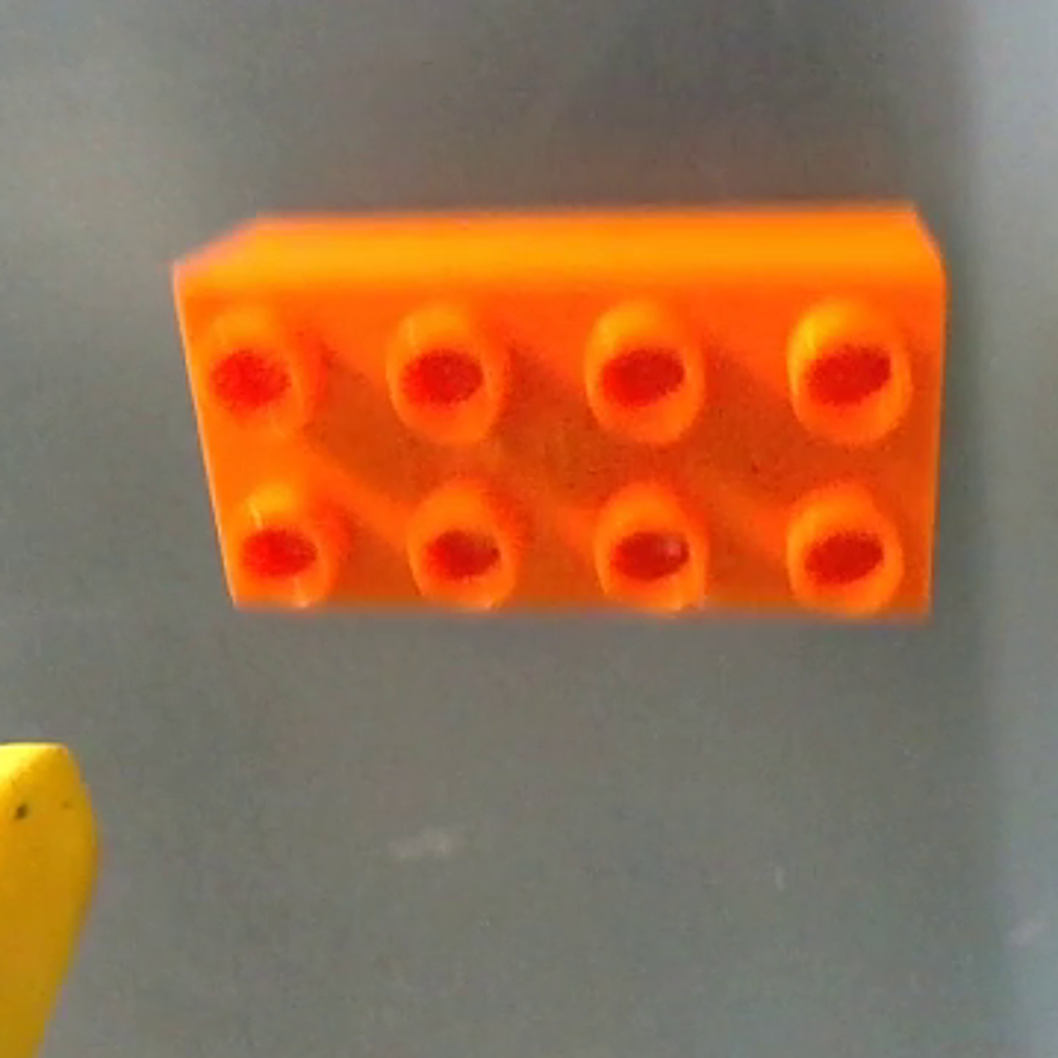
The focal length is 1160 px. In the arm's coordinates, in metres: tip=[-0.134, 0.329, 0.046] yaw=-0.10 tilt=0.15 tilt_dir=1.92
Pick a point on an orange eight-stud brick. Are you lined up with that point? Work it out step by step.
Orange eight-stud brick: at (564, 414)
Going straight down, the gripper lands at: (681, 582)
Offset right in the image ≈ -0.009 m
Offset up in the image ≈ 0.028 m
Image right, in the arm's axes = (cos(yaw), sin(yaw)) = (cos(-0.10), sin(-0.10)) = (0.995, -0.100)
Image up, in the arm's axes = (-sin(yaw), cos(yaw)) = (0.100, 0.995)
Move = offset right × image right + offset up × image up = -0.009 × (0.995, -0.100) + 0.028 × (0.100, 0.995) = (-0.006, 0.029) m
Goal = tip + move = (-0.134, 0.329) + (-0.006, 0.029) = (-0.140, 0.358) m
Distance to move = √((-0.006)² + 0.029²) = 0.030 m
Lined up (within 0.02 m)? 0.030 ≥ 0.02, so no
